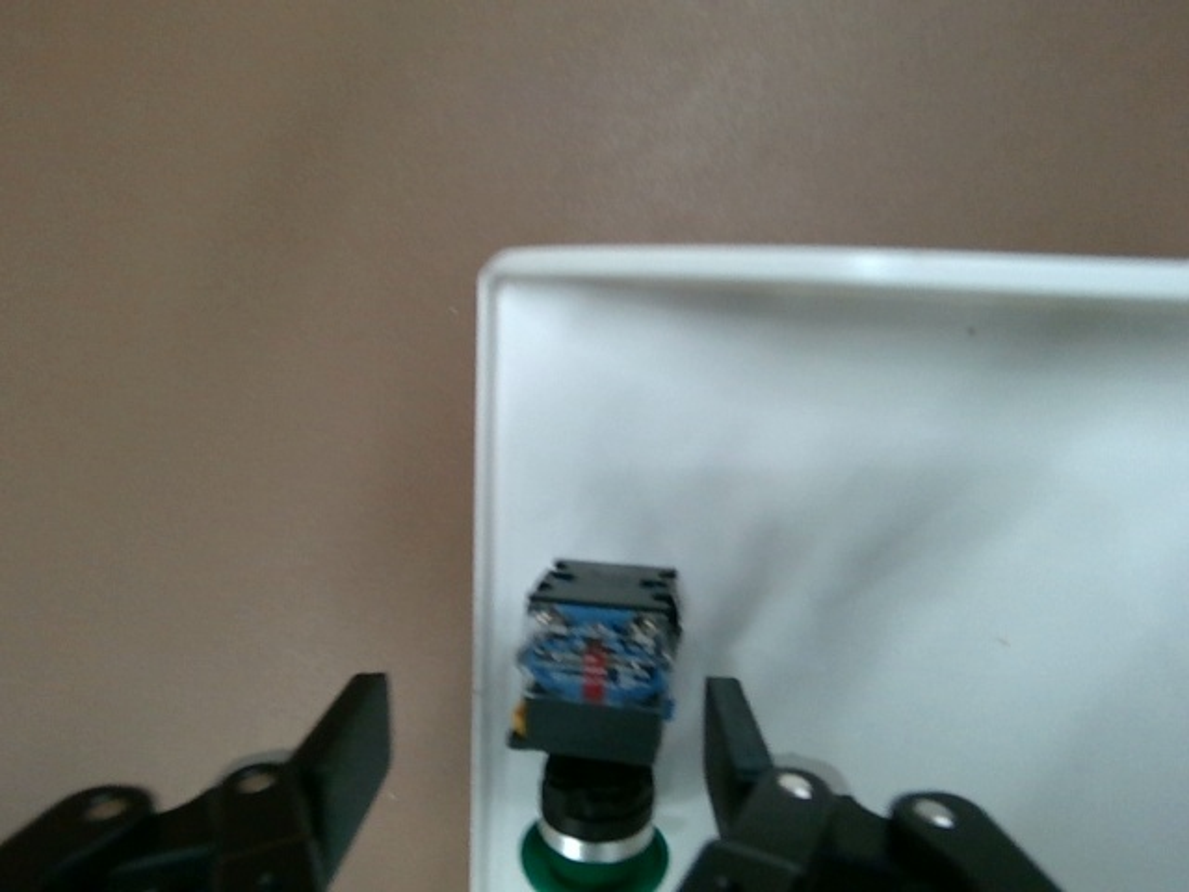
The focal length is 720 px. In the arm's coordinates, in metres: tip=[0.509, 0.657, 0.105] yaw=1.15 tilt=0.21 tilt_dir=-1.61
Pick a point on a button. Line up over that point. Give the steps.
Button: pixel (595, 705)
Where the gripper would land: (561, 689)
Offset right in the image: about 0.009 m
Offset up in the image: about -0.003 m
Image right, in the arm's axes = (cos(yaw), sin(yaw)) = (cos(1.15), sin(1.15)) = (0.408, 0.913)
Image up, in the arm's axes = (-sin(yaw), cos(yaw)) = (-0.913, 0.408)
Move = offset right * image right + offset up * image up = 0.009 * (0.408, 0.913) + (-0.003) * (-0.913, 0.408) = (0.006, 0.007) m
Target = tip + move = (0.509, 0.657) + (0.006, 0.007) = (0.515, 0.664) m
Distance to move = sqrt(0.006^2 + 0.007^2) = 0.009 m
Lined up to begin with (within 0.02 m)? 0.009 < 0.02, so yes
